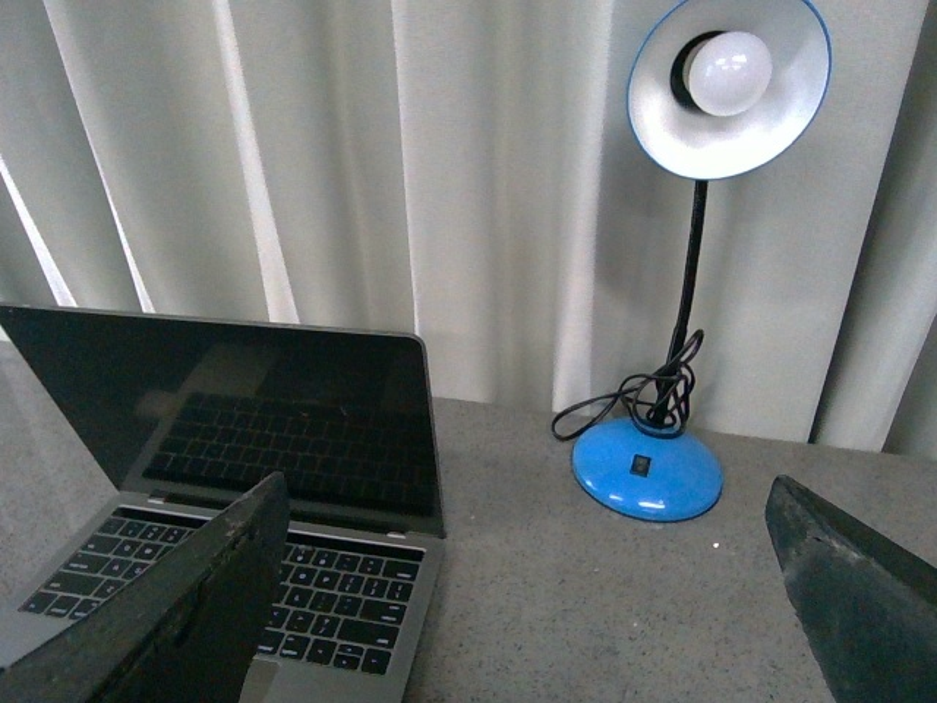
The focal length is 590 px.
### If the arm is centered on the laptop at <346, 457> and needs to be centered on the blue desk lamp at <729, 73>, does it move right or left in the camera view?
right

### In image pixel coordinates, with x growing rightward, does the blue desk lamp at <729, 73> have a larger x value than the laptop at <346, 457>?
yes

